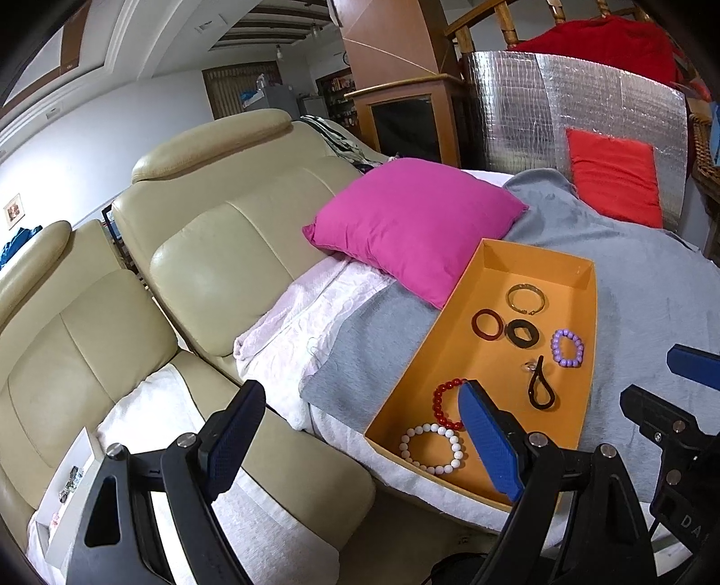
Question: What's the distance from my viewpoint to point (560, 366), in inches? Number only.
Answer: 10.8

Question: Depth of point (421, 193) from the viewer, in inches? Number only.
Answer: 19.5

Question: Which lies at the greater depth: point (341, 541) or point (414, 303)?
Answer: point (414, 303)

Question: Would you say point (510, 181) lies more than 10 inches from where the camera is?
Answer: Yep.

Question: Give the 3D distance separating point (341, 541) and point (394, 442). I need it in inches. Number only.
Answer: 6.2

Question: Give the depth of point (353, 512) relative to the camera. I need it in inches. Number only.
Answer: 11.0

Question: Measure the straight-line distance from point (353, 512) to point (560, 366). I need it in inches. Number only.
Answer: 12.5

